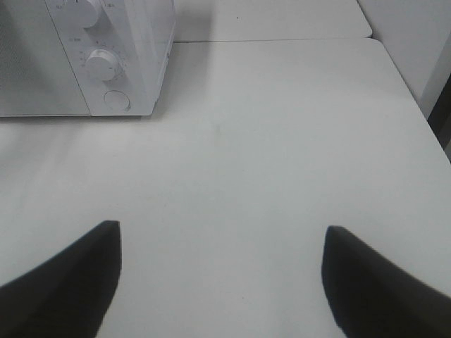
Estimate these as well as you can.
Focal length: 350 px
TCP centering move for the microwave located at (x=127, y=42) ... left: 4.6 in, up: 1.9 in
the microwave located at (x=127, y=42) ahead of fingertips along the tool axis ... 14.4 in
